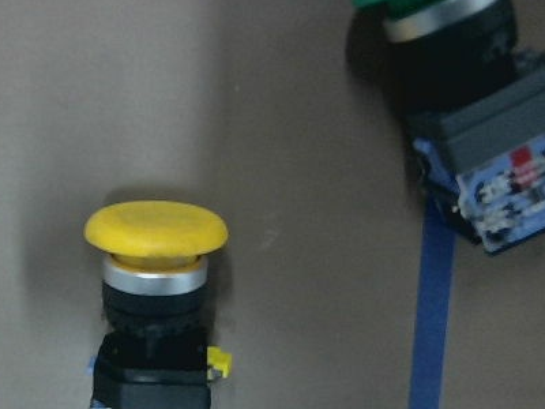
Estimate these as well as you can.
I'd like the real length of the yellow button at pixel column 154, row 232, please. Answer in cm. No need to be exact.
Answer: 4 cm
How far away does the yellow button at pixel column 154, row 232 sit from the point where this was shot? Answer in cm. No need to be exact.
Answer: 16 cm
